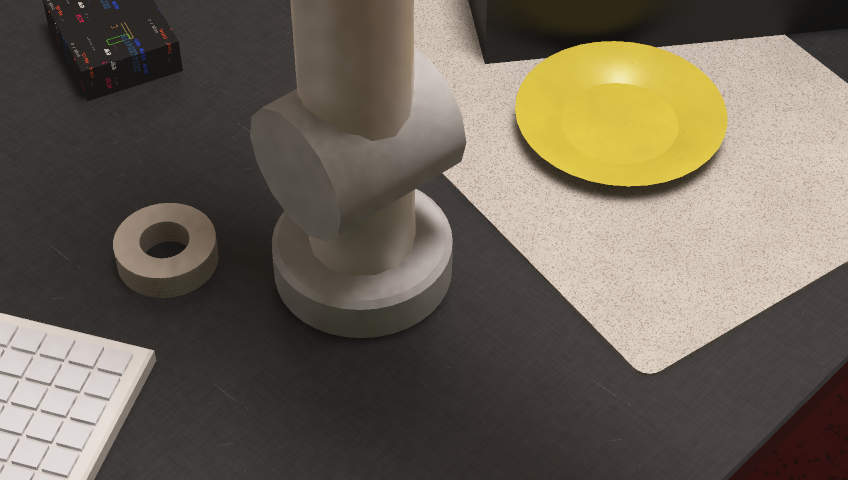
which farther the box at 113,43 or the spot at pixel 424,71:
The box at 113,43
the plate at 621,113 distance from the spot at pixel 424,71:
24.3 cm
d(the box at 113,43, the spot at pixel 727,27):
44.3 cm
